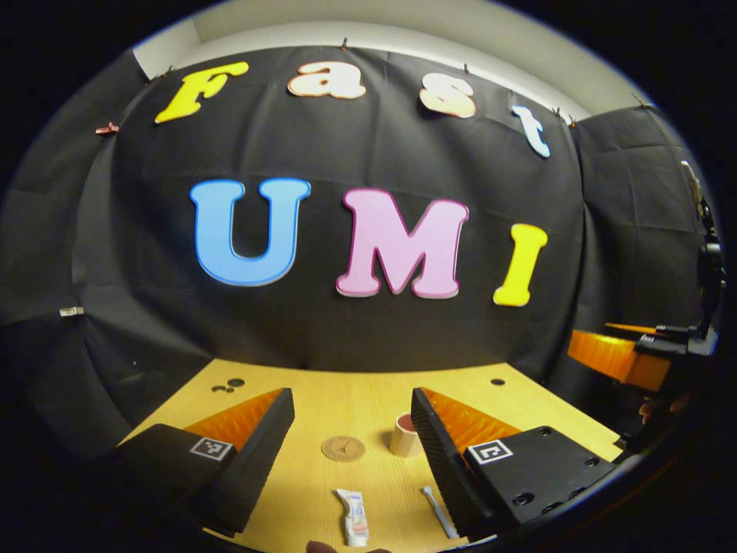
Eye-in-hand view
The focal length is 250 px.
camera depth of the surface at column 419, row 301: 690 mm
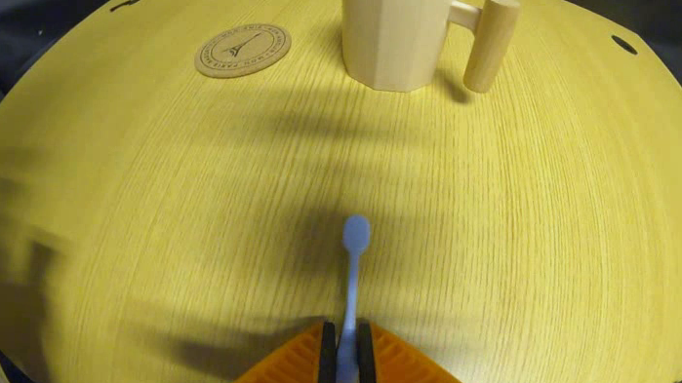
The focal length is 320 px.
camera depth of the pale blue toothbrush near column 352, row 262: 150 mm
